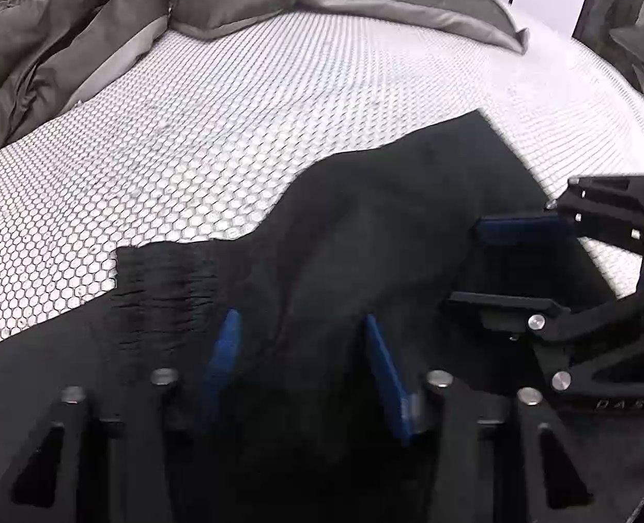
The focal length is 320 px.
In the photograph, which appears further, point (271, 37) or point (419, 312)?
point (271, 37)

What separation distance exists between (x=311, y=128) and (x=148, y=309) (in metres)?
0.179

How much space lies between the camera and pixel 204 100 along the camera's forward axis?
253 mm

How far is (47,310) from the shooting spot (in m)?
0.136

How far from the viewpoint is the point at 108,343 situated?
11.0 centimetres

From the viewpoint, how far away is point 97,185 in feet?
0.629

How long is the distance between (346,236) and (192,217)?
96 millimetres

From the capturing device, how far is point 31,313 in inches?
5.25

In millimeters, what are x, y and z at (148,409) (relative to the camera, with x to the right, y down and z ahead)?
(-40, 36, 61)

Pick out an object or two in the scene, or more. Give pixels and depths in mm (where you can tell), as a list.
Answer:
- crumpled grey duvet [51,39]
- white honeycomb-patterned mattress [154,142]: 220 mm
- grey pillow [227,8]: 328 mm

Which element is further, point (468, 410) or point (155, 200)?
point (155, 200)

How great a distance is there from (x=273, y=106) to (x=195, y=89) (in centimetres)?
9.2

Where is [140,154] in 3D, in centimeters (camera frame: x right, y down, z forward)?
(-14.2, -8.3, 21.2)

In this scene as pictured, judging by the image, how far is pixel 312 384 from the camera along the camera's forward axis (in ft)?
0.368

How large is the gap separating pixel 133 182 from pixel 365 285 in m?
0.176

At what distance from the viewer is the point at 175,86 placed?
0.876 feet

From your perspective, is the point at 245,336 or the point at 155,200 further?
the point at 155,200

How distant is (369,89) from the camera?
273 mm
